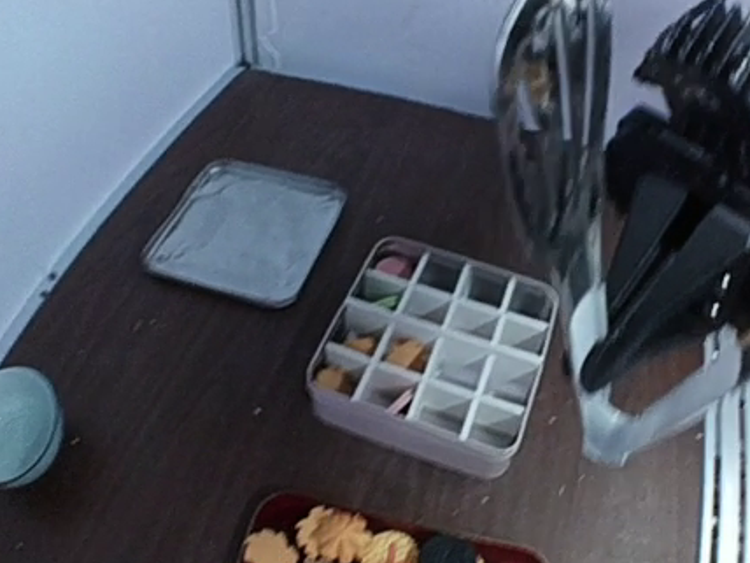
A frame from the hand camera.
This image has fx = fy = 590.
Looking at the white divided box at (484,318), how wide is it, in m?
~0.187 meters
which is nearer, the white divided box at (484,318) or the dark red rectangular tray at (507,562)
the dark red rectangular tray
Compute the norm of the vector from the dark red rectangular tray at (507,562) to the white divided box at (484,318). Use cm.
~21.4 centimeters
